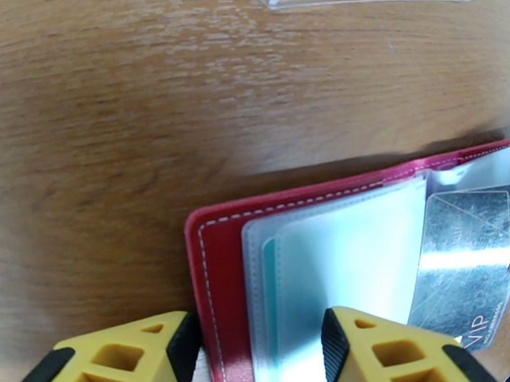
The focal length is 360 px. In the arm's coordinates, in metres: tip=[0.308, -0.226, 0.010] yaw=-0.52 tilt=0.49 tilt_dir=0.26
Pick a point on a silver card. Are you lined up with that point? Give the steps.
Silver card: at (470, 265)
Where the gripper would land: (271, 316)
Offset right in the image ~ 0.075 m
Offset up in the image ~ 0.002 m
Image right, in the arm's axes = (cos(yaw), sin(yaw)) = (cos(-0.52), sin(-0.52)) = (0.868, -0.497)
Image up, in the arm's axes = (-sin(yaw), cos(yaw)) = (0.497, 0.868)
Move = offset right * image right + offset up * image up = 0.075 * (0.868, -0.497) + 0.002 * (0.497, 0.868) = (0.066, -0.036) m
Goal = tip + move = (0.308, -0.226) + (0.066, -0.036) = (0.374, -0.262) m
Distance to move = sqrt(0.066**2 + (-0.036)**2) = 0.075 m
Lined up (within 0.02 m)? 0.075 >= 0.02, so no
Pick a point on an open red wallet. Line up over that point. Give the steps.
Open red wallet: at (219, 247)
Where the gripper would land: (271, 316)
Offset right in the image ~ -0.013 m
Offset up in the image ~ 0.023 m
Image right, in the arm's axes = (cos(yaw), sin(yaw)) = (cos(-0.52), sin(-0.52)) = (0.868, -0.497)
Image up, in the arm's axes = (-sin(yaw), cos(yaw)) = (0.497, 0.868)
Move = offset right * image right + offset up * image up = -0.013 * (0.868, -0.497) + 0.023 * (0.497, 0.868) = (0.000, 0.026) m
Goal = tip + move = (0.308, -0.226) + (0.000, 0.026) = (0.308, -0.200) m
Distance to move = sqrt(0.000**2 + 0.026**2) = 0.026 m
Lined up before moving (within 0.02 m)? 0.026 >= 0.02, so no
